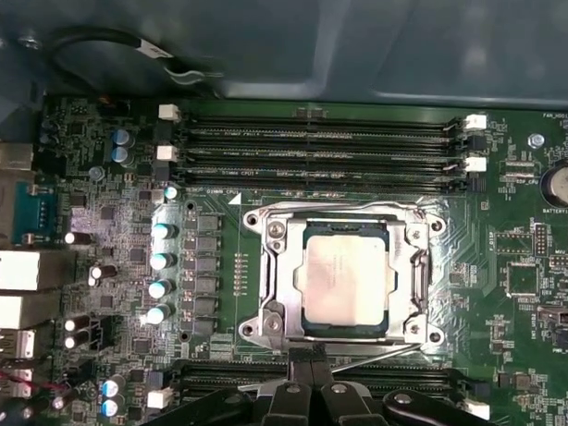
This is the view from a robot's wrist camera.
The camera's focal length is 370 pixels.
Q1. The spot at pixel (81,233) or the spot at pixel (242,23), farther from camera?
A1. spot at pixel (81,233)

Q2. is the camera less than 0.4 metres away from the spot at pixel (531,188)
Reply YES or NO.
A2. YES.

Q3. For the spot at pixel (453,14) and the spot at pixel (276,403), which is farther from the camera?
A3. spot at pixel (453,14)

Q4. Let me know the depth of the spot at pixel (449,41). Answer in m. Roughly is fine. Leave out the unit.
A4. 0.14

Q5. So how far away from us is the spot at pixel (256,109) in this picture in m? Roughly is fine. Leave out the unit.
A5. 0.19

